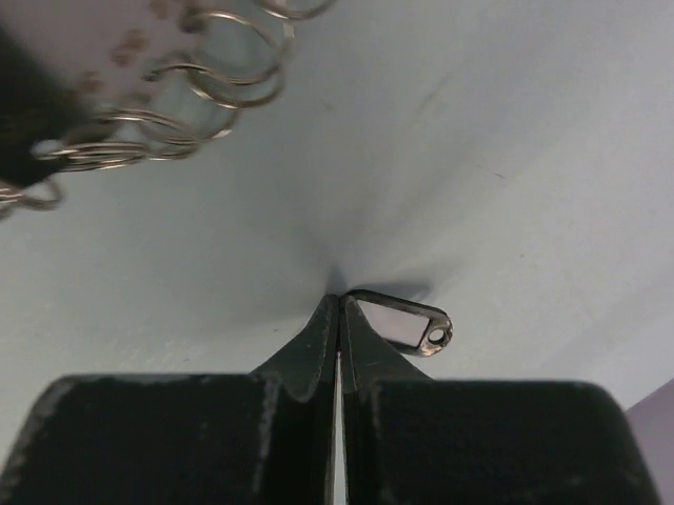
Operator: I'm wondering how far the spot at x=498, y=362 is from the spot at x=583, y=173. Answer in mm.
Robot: The estimated distance from the spot at x=498, y=362 to the spot at x=583, y=173 is 124 mm.
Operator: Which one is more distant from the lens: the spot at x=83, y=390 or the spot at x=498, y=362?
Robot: When the spot at x=83, y=390 and the spot at x=498, y=362 are compared by camera distance, the farther is the spot at x=498, y=362.
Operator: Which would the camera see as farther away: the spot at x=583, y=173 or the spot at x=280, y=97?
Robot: Looking at the spot at x=583, y=173 and the spot at x=280, y=97, the one further back is the spot at x=583, y=173.
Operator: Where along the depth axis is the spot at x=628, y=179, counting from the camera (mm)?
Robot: The z-distance from the camera to the spot at x=628, y=179 is 172 mm.
